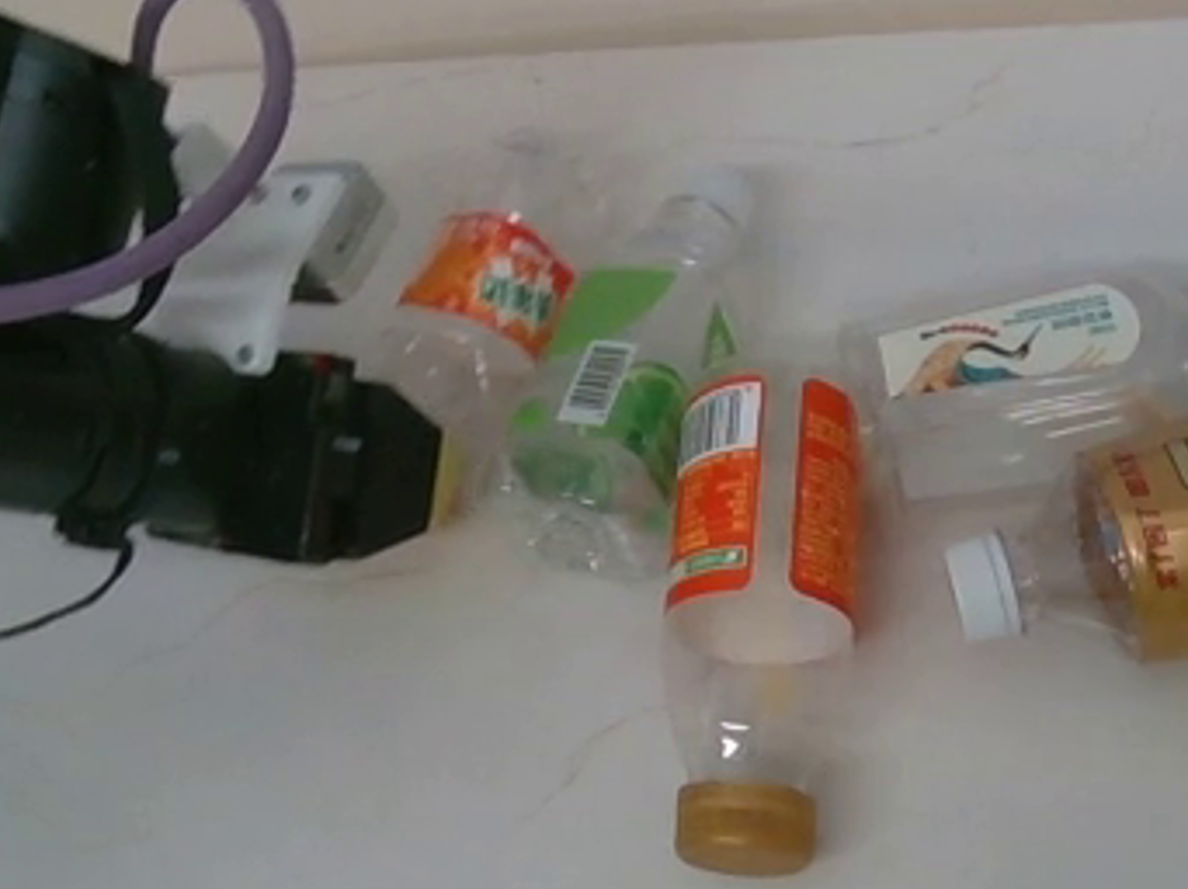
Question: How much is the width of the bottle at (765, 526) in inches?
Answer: I'd say 2.2 in.

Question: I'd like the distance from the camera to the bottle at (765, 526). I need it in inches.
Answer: Roughly 16.0 in from the viewpoint.

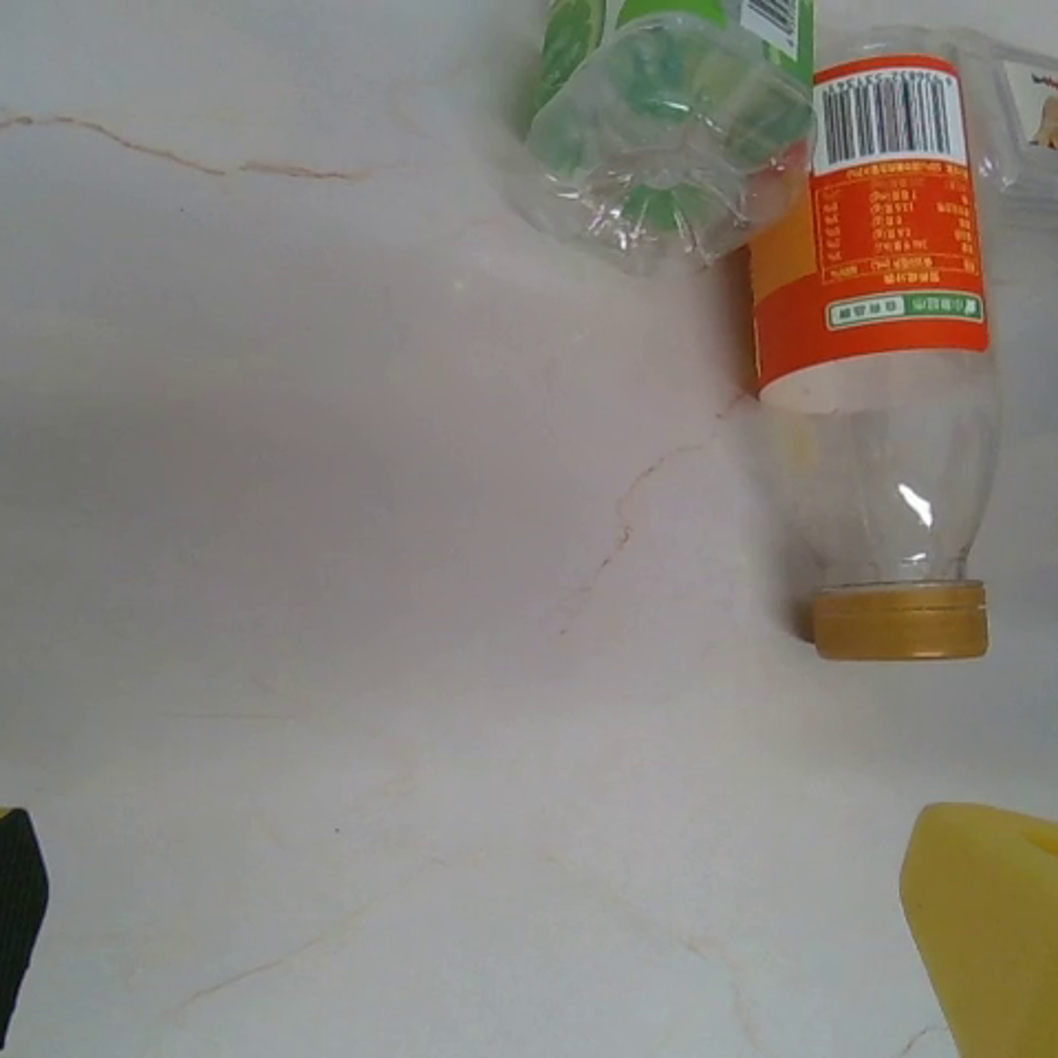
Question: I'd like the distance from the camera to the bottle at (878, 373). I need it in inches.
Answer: Roughly 7.9 in from the viewpoint.

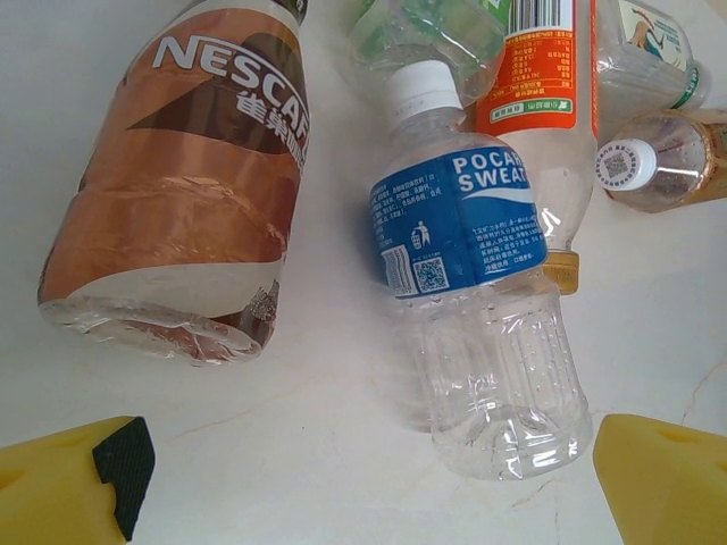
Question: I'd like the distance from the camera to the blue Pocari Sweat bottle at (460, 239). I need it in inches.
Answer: Roughly 6.1 in from the viewpoint.

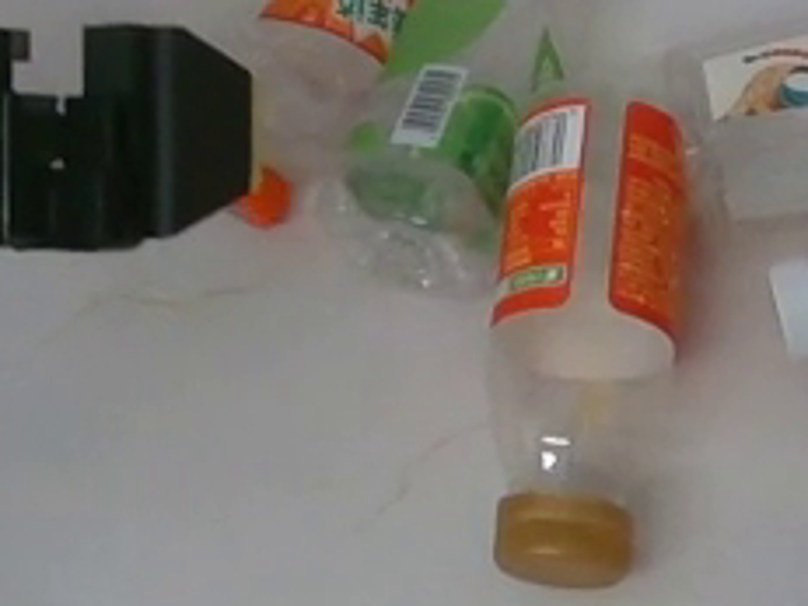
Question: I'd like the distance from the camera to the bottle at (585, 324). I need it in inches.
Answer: Roughly 16.2 in from the viewpoint.

